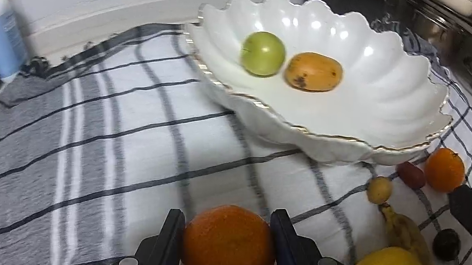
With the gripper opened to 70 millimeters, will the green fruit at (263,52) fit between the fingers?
yes
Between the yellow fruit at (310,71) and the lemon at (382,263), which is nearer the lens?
The lemon sits closer.
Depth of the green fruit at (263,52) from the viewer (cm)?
That's 24.9 centimeters.
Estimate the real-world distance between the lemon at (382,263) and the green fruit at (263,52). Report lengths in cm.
It comes to 21.8 centimeters.
